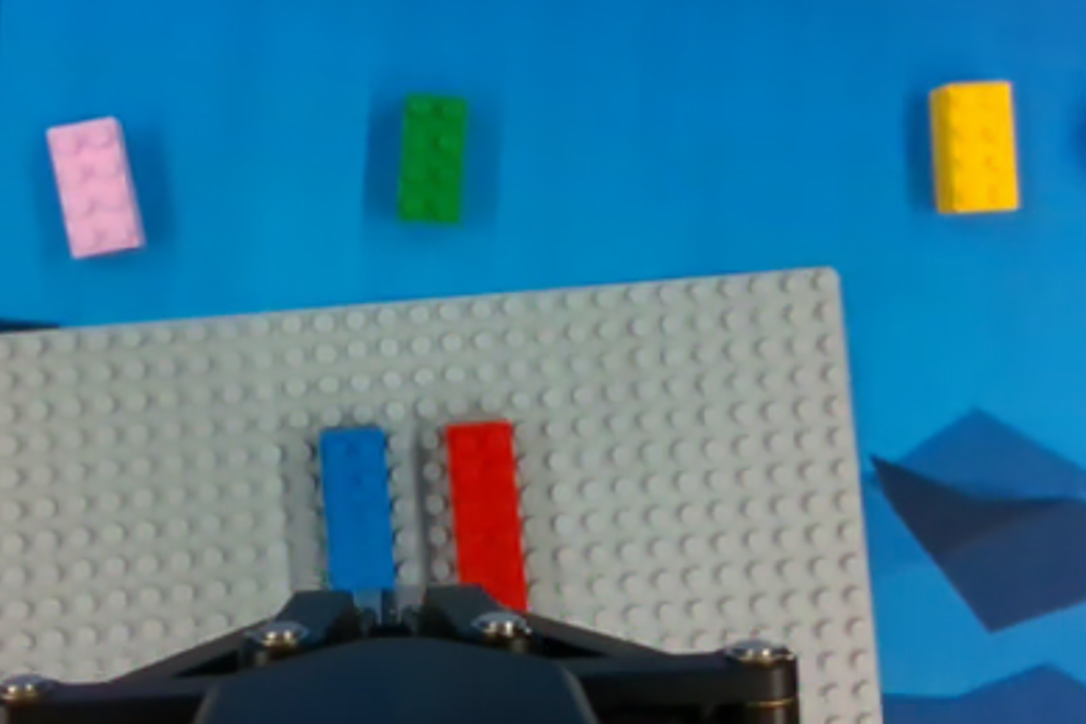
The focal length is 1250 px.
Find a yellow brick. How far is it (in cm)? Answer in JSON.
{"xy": [970, 107], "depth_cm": 31.4}
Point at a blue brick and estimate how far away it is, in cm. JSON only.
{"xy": [352, 449], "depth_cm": 30.3}
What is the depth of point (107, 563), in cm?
30.8
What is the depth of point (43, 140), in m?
0.31
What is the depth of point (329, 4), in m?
0.32
